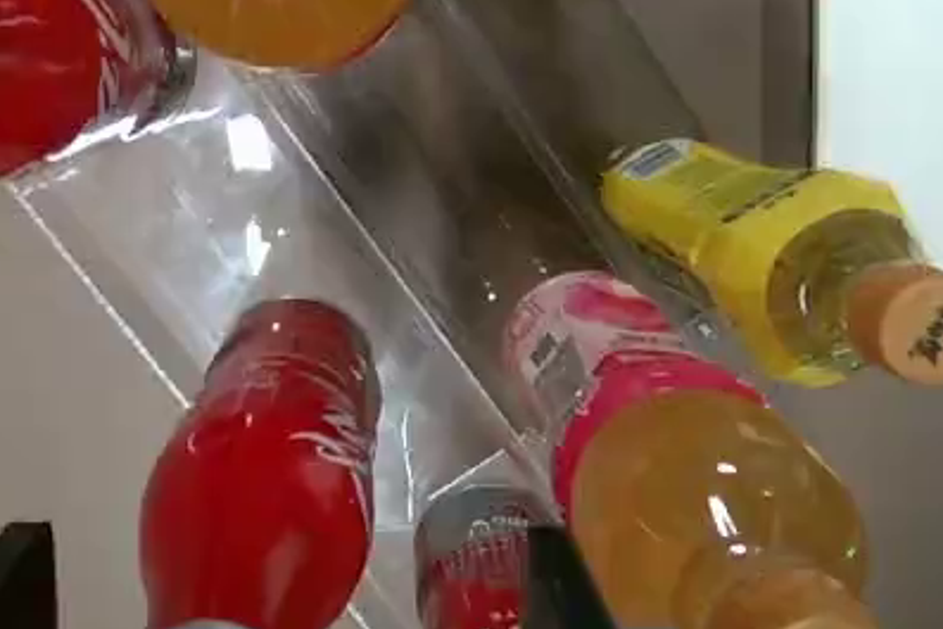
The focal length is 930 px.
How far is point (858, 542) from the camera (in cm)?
21.4
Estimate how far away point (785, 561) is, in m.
0.195
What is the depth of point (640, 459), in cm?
23.2
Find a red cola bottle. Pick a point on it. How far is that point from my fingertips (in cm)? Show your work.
Where the fingertips would meet: pixel (292, 549), depth ≈ 15.6 cm
Red cola bottle: pixel (260, 487), depth ≈ 18.3 cm
Ahead = object depth − fingertip depth = 18.3 − 15.6 = 2.7 cm
Right of the fingertips ≈ -0.8 cm
Down from the fingertips ≈ -0.3 cm
Distance = √(ahead² + right² + down²) = √(2.7² + (-0.8)² + (-0.3)²) = 2.8 cm
